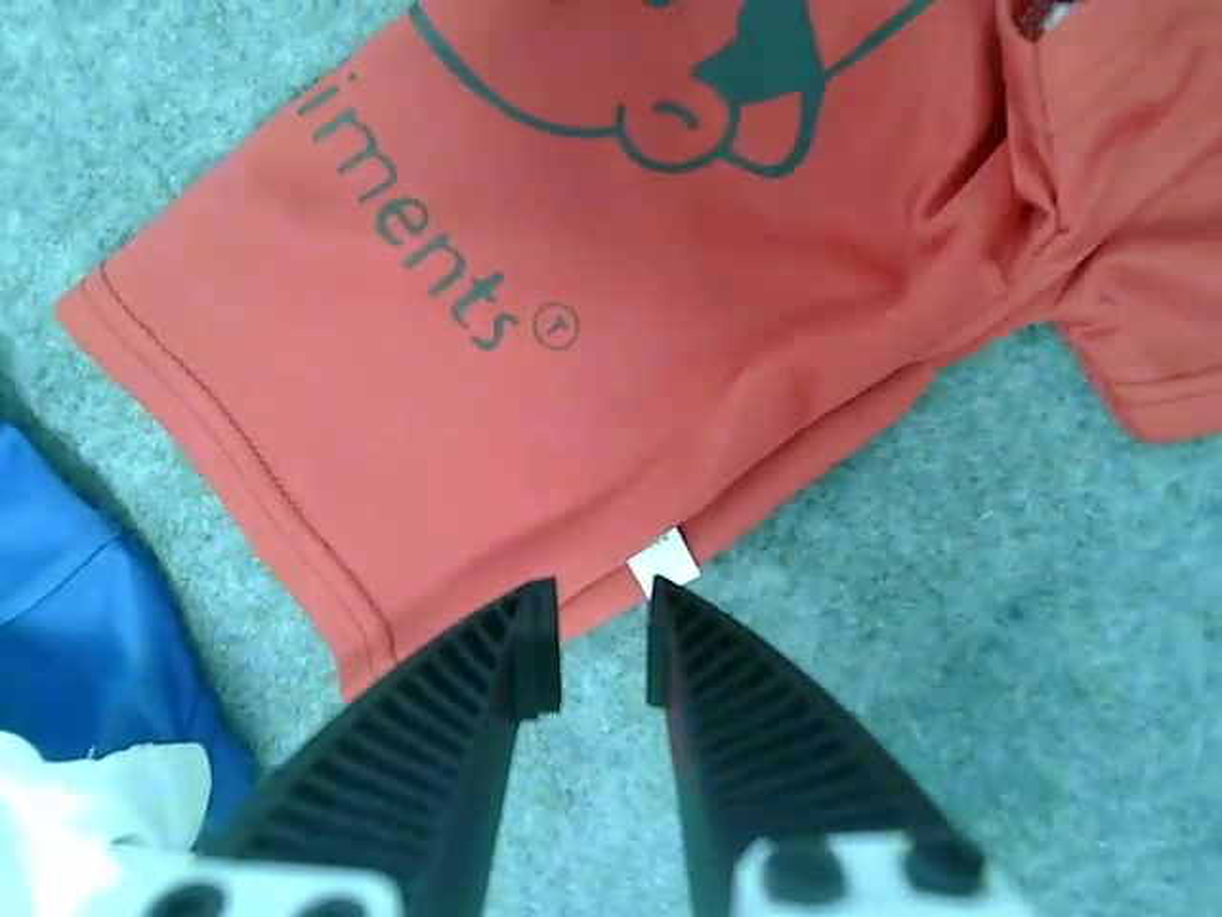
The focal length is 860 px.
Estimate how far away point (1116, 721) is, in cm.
22.6
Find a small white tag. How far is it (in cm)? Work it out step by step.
Pixel: (669, 558)
Edge pixels: (636, 579), (689, 550)
Span in the image = sqrt((689 - 636)^2 + (579 - 550)^2) = 60 px
Actual span ≈ 1.6 cm
Depth = focal length * actual span / span in the image = 860 * 1.6 / 60 = 22.9 cm
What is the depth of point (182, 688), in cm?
23.4
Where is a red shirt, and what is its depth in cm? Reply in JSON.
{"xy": [562, 281], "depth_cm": 21.8}
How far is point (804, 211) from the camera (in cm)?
20.6
